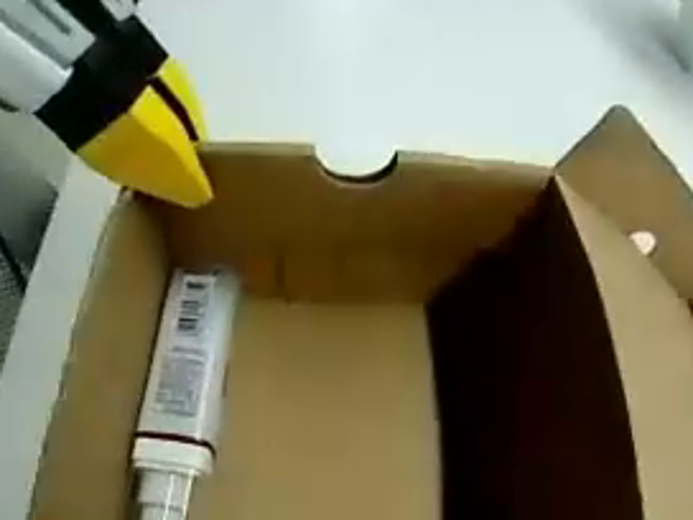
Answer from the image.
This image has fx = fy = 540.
Prompt: I need to know which is nearer the camera, point [526, 488] or point [92, 493]. Format: JSON
Response: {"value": "point [92, 493]"}

Prompt: Quick one: point [406, 14] nearer the lens than point [77, 398]? Format: JSON
Response: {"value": false}

Prompt: Say the depth of point [82, 70]. Give it in m. Format: JSON
Response: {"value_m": 0.130}

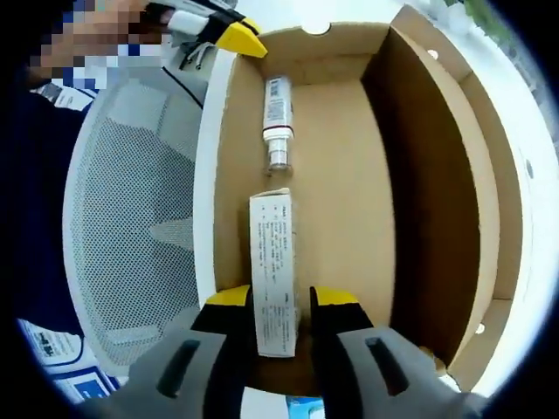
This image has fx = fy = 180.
Prompt: Quick one: point [220, 242] nearer the lens than point [196, 243]? Format: JSON
Response: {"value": true}

Prompt: Say the depth of point [389, 79]. Give it in m. Format: JSON
Response: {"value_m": 0.135}

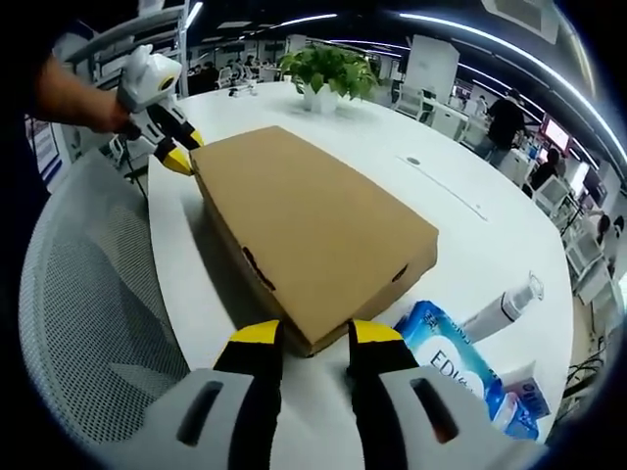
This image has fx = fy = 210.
Prompt: Quick one: point [335, 356] nearer the lens than point [437, 218]? Format: JSON
Response: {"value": true}

Prompt: Say the depth of point [157, 277]. Give it in m. Format: JSON
Response: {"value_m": 0.208}

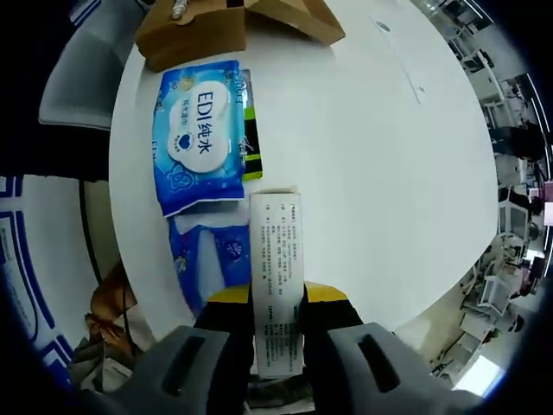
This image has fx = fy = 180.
Prompt: Say the depth of point [416, 96]. Give it in m. Format: JSON
Response: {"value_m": 0.239}

